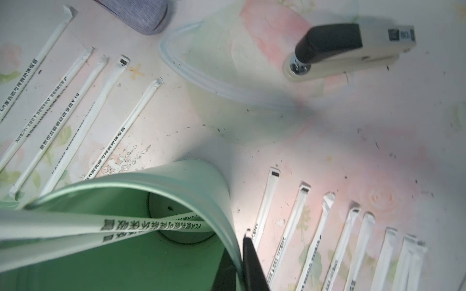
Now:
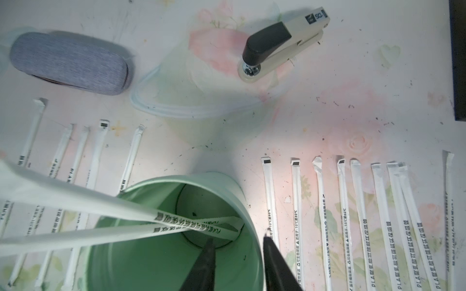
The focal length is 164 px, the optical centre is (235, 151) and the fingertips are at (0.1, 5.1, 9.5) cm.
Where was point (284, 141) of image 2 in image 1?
[302, 160]
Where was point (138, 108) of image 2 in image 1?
[164, 58]
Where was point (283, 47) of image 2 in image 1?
[346, 55]
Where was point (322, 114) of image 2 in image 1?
[356, 150]
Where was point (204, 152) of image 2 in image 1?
[213, 135]
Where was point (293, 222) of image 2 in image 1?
[277, 248]
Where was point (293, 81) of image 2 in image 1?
[340, 99]
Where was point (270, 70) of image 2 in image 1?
[318, 76]
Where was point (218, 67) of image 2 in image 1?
[263, 49]
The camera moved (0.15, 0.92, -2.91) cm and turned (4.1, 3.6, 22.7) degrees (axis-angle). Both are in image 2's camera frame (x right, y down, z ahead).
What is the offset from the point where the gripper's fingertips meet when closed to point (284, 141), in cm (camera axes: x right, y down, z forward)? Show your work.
In image 1: (302, 160)
Lens distortion: small
Without the rotation = (302, 160) rotated by (-4.1, -3.6, -22.7) degrees = (291, 147)
Parallax in x = 291 − 284 = 7 px, too small to triangulate
Depth ≈ 26.2 cm
Right of the camera = (x − centre x) × depth ÷ focal length = (284 − 235) × 26.2 ÷ 164 = 7.8 cm
Down from the camera = (y − centre y) × depth ÷ focal length = (141 − 151) × 26.2 ÷ 164 = -1.6 cm
From the fingertips = (right, down, depth) − fingertips = (7.8, -1.6, 26.2) − (0.1, 5.1, 9.5) = (7.7, -6.7, 16.7) cm
If I closed now, would that point be between the fingertips? no
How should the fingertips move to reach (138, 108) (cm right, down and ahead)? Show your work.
In image 1: (164, 58)
Lens distortion: small, but non-square pixels can throw off triangulation
Depth ≈ 26.3 cm
Right of the camera ≈ -15.5 cm
Down from the camera ≈ -6.5 cm
From the fingertips = (right, down, depth) − fingertips = (-15.5, -6.5, 26.3) − (0.1, 5.1, 9.5) = (-15.6, -11.6, 16.8) cm
If I closed now, would that point be between the fingertips? no
